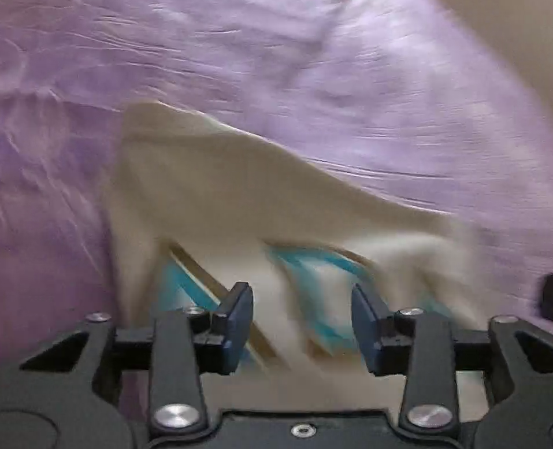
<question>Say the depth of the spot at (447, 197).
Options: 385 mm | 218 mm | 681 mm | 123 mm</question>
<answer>385 mm</answer>
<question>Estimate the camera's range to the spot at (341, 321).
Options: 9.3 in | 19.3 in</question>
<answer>9.3 in</answer>
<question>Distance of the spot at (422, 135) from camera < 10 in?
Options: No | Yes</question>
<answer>No</answer>
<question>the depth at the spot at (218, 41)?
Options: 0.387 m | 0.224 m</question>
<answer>0.387 m</answer>
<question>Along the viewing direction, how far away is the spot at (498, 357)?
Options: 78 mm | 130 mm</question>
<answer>78 mm</answer>
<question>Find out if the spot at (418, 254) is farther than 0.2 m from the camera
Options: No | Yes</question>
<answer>Yes</answer>
